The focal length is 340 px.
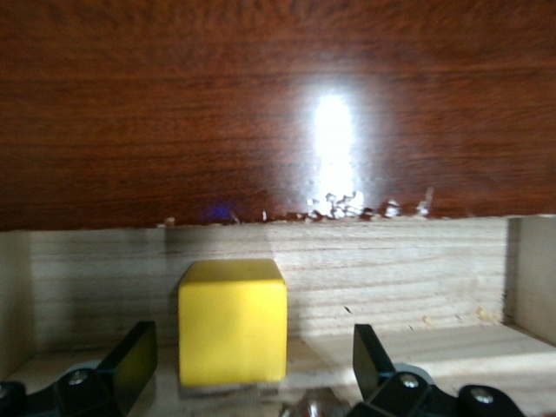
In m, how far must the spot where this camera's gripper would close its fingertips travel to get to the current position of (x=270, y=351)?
0.011

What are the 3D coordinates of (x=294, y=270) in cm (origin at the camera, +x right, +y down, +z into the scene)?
(0.9, 3.7, 20.8)

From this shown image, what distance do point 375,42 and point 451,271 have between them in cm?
16.5

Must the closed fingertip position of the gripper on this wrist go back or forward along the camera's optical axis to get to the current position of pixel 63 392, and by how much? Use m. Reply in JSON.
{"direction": "back", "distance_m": 0.064}

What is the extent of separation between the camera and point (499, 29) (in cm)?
12.3

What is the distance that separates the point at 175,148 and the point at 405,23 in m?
0.092

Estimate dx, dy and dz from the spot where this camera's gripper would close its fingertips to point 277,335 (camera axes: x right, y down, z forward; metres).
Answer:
(0.010, 0.002, 0.000)

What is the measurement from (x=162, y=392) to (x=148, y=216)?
0.104 m

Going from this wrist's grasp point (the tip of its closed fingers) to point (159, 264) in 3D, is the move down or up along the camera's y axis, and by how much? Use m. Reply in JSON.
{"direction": "up", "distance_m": 0.028}

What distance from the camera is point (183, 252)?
19.9 cm

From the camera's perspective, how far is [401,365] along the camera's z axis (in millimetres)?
179

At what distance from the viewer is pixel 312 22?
114mm

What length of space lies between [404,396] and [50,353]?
7.59 inches

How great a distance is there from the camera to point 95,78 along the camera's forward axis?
0.107 meters

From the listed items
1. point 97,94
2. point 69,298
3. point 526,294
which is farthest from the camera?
point 526,294

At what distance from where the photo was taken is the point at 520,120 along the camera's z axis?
126 millimetres

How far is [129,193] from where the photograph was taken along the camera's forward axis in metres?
0.109

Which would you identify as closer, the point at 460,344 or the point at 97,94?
the point at 97,94

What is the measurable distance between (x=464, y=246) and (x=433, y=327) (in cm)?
5.8

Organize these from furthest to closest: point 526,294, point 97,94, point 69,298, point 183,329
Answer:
point 526,294, point 69,298, point 183,329, point 97,94

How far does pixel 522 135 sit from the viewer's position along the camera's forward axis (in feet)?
0.416

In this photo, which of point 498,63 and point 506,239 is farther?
point 506,239

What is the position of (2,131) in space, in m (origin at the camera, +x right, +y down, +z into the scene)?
(-0.087, -0.024, 0.104)

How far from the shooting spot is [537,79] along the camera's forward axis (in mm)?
127

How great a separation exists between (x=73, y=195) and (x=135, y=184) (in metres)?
0.020

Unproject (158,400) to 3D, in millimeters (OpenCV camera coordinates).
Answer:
(-58, 91, 160)

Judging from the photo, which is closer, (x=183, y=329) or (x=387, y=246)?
(x=183, y=329)
